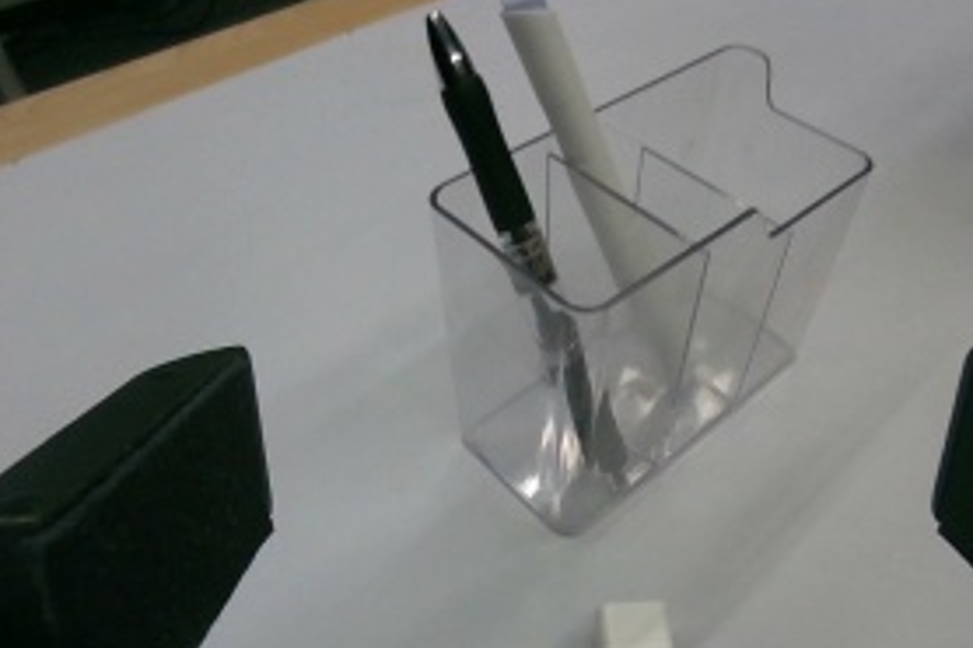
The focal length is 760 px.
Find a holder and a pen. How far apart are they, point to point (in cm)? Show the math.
Holder: at (607, 359), depth: about 18.2 cm
Pen: at (463, 89), depth: about 18.2 cm
Gap across the image: about 7.4 cm
Depth gap = 18.2 - 18.2 = 0.0 cm
Straight-line distance = sqrt(gap across the image^2 + depth gap^2) = sqrt(7.4^2 + 0.0^2) = 7.4 cm
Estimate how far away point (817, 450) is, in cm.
26.9
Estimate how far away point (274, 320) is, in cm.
30.7
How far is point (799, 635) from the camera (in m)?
0.226
